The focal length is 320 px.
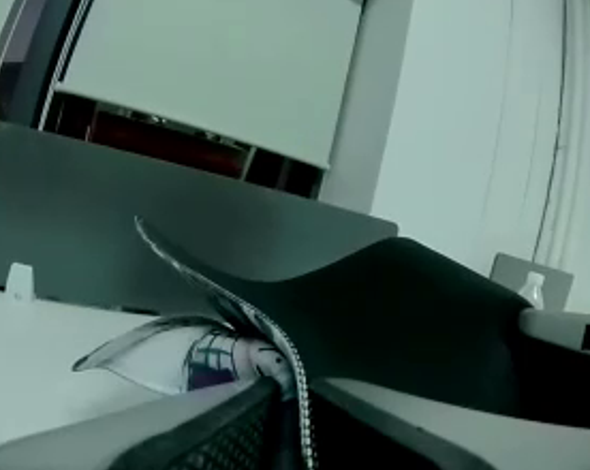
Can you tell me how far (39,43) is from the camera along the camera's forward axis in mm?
506

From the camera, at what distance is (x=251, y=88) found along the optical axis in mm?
740

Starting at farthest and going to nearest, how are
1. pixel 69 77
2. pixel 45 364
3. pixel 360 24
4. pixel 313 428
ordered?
1. pixel 360 24
2. pixel 69 77
3. pixel 45 364
4. pixel 313 428

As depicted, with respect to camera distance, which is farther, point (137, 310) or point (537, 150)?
point (537, 150)

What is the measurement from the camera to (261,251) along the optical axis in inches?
21.29

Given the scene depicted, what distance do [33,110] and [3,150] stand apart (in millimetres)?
275

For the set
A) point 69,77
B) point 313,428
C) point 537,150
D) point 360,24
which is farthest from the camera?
point 537,150

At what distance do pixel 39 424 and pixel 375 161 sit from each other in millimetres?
751

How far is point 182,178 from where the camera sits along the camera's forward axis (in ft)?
1.51

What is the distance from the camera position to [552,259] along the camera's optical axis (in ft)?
4.10

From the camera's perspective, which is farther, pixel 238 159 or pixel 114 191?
pixel 238 159

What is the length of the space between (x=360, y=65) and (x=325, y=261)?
1.970ft

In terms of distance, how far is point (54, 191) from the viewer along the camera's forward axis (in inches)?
15.13

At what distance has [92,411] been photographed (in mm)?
265

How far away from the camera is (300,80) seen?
0.80 meters

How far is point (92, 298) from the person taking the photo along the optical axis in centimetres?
43.8

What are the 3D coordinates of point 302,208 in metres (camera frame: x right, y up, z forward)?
(0.013, 0.046, 0.556)

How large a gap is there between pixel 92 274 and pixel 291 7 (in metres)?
0.79

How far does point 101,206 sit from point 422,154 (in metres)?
0.72

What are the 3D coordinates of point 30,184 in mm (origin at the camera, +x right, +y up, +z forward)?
(-366, 68, 368)

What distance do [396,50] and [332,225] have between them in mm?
501

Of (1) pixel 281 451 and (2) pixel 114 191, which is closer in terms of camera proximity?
(1) pixel 281 451

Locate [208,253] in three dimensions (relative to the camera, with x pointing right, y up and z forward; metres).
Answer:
(-0.137, -0.029, 0.500)
